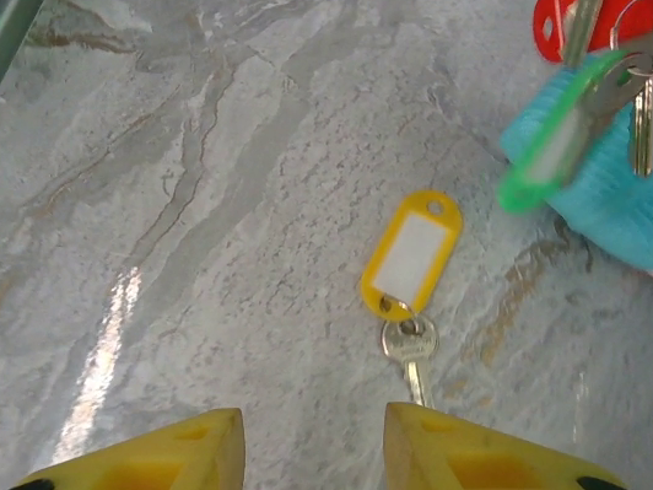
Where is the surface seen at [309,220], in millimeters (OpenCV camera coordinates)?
(-6, -8, 163)

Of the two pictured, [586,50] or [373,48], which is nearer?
[586,50]

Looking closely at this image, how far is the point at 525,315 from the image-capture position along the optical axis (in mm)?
157

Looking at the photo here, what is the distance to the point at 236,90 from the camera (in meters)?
0.18

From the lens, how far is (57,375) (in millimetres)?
142

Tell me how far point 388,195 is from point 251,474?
0.324 ft

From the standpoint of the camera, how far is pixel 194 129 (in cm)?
17.1

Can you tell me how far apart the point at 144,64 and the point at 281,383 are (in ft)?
0.42

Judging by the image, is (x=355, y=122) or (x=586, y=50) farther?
(x=355, y=122)

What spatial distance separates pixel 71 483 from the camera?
6.3 cm

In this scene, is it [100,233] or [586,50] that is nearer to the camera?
[586,50]

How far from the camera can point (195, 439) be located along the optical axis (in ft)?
0.25

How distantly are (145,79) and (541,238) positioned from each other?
15.4cm

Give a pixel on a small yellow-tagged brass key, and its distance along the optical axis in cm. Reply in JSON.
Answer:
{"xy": [410, 348], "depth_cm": 15.1}

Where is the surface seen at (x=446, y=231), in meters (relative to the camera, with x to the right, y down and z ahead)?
(0.040, -0.004, 0.161)

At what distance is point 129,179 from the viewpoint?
0.537 ft

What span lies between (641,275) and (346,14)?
0.473 ft

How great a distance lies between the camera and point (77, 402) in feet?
0.46
